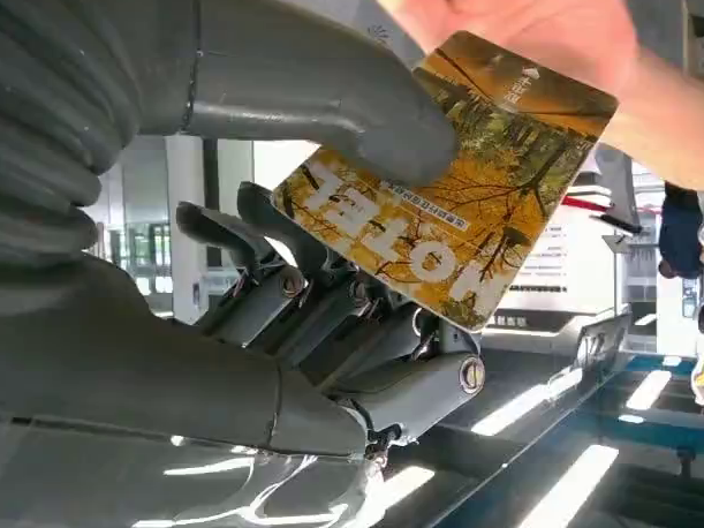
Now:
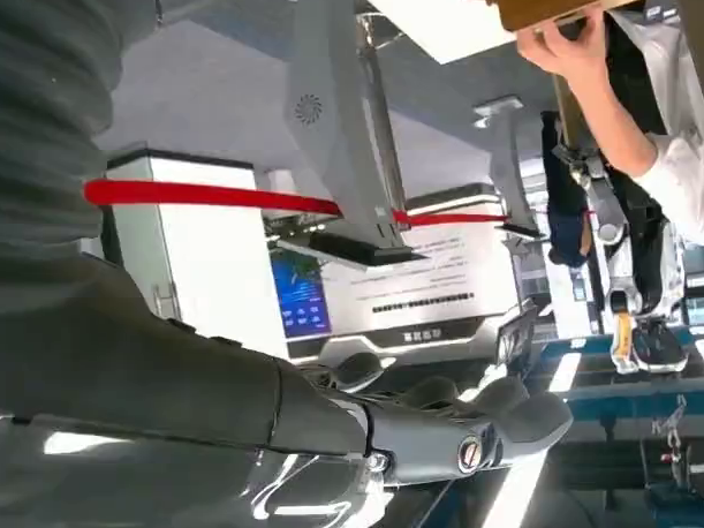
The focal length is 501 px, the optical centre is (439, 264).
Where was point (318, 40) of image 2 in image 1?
out of view
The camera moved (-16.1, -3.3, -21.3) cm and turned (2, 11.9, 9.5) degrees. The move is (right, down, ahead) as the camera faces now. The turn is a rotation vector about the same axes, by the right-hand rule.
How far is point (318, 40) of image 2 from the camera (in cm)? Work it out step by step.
Same point in image 1: out of view, so can't triangulate
Estimated depth ≈ 153.2 cm
